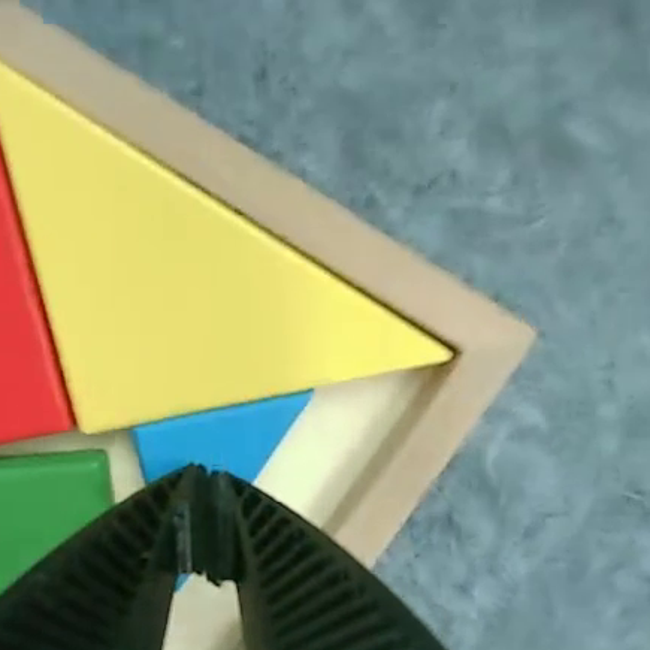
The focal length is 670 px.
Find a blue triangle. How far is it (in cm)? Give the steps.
Location: (212, 434)
Endpoints: (139, 464), (284, 435)
Size in the image = sqrt((284 - 139)^2 + (464 - 435)^2) = 148 px
Physical size ≈ 2.8 cm
Depth = focal length * physical size / size in the image = 670 * 2.8 / 148 = 12.7 cm
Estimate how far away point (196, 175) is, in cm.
11.9
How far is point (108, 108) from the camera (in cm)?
11.7
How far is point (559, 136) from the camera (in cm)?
12.7
